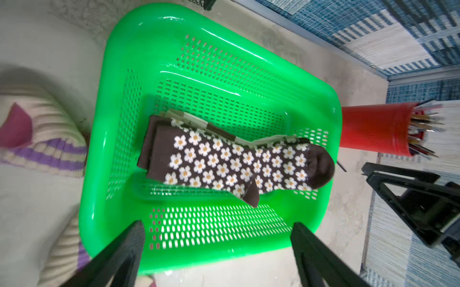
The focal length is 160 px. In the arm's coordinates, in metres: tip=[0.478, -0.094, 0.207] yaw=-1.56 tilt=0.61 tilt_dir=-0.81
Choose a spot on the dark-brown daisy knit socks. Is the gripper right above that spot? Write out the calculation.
Dark-brown daisy knit socks: at (224, 164)
Going straight down, the gripper lands at: (175, 171)
Gap right in the picture ≈ 0.074 m
Gap up in the picture ≈ 0.003 m
Picture right, in the arm's axes = (cos(yaw), sin(yaw)) = (cos(-1.56), sin(-1.56)) = (0.011, -1.000)
Picture up, in the arm's axes = (-sin(yaw), cos(yaw)) = (1.000, 0.011)
Move = gap right × picture right + gap up × picture up = 0.074 × (0.011, -1.000) + 0.003 × (1.000, 0.011) = (0.004, -0.074) m
Goal = tip + move = (0.478, -0.094) + (0.004, -0.074) = (0.482, -0.168) m
Length of the move = √(0.004² + (-0.074)²) = 0.074 m
Lined up (within 0.02 m)? 0.074 ≥ 0.02, so no
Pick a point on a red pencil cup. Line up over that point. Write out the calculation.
Red pencil cup: at (373, 129)
Going straight down, the gripper lands at: (175, 171)
Gap right in the picture ≈ 0.413 m
Gap up in the picture ≈ 0.053 m
Picture right, in the arm's axes = (cos(yaw), sin(yaw)) = (cos(-1.56), sin(-1.56)) = (0.011, -1.000)
Picture up, in the arm's axes = (-sin(yaw), cos(yaw)) = (1.000, 0.011)
Move = gap right × picture right + gap up × picture up = 0.413 × (0.011, -1.000) + 0.053 × (1.000, 0.011) = (0.058, -0.412) m
Goal = tip + move = (0.478, -0.094) + (0.058, -0.412) = (0.536, -0.506) m
Length of the move = √(0.058² + (-0.412)²) = 0.416 m
Lined up before the move (within 0.02 m)? 0.416 ≥ 0.02, so no
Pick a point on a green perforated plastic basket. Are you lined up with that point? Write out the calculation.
Green perforated plastic basket: at (97, 154)
Going straight down, the gripper lands at: (175, 171)
Gap right in the picture ≈ -0.075 m
Gap up in the picture ≈ 0.036 m
Picture right, in the arm's axes = (cos(yaw), sin(yaw)) = (cos(-1.56), sin(-1.56)) = (0.011, -1.000)
Picture up, in the arm's axes = (-sin(yaw), cos(yaw)) = (1.000, 0.011)
Move = gap right × picture right + gap up × picture up = -0.075 × (0.011, -1.000) + 0.036 × (1.000, 0.011) = (0.035, 0.075) m
Goal = tip + move = (0.478, -0.094) + (0.035, 0.075) = (0.513, -0.019) m
Length of the move = √(0.035² + 0.075²) = 0.083 m
Lined up (within 0.02 m)? 0.083 ≥ 0.02, so no
